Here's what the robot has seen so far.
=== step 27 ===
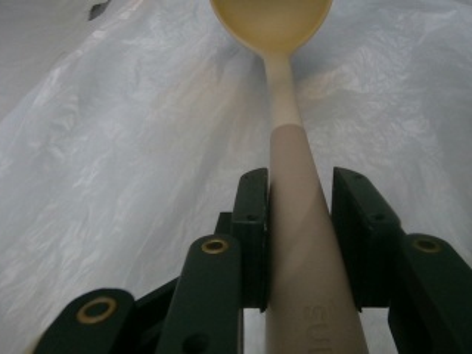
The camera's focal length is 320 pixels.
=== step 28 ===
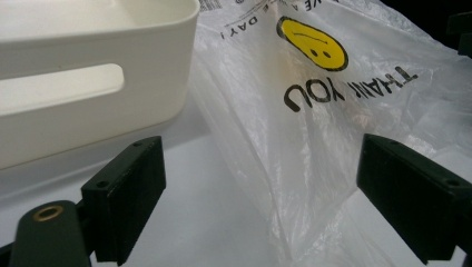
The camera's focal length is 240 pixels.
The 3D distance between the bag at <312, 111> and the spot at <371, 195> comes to 17.9 cm.
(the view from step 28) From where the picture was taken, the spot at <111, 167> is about 7.5 cm away.
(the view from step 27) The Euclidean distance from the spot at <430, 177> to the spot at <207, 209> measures 13.4 cm.
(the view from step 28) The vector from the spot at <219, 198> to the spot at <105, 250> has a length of 11.6 cm.
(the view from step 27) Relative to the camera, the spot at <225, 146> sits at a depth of 20.3 cm.
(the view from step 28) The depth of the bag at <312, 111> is 26.3 cm.
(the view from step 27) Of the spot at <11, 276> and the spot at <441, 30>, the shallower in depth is the spot at <11, 276>.
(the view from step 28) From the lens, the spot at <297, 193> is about 19.5 cm away.
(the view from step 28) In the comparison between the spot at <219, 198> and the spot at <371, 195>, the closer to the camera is the spot at <371, 195>.
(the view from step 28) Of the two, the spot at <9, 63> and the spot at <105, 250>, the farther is the spot at <9, 63>.
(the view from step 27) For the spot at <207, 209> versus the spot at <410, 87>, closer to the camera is the spot at <207, 209>.
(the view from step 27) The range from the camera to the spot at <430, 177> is 18.3 cm.
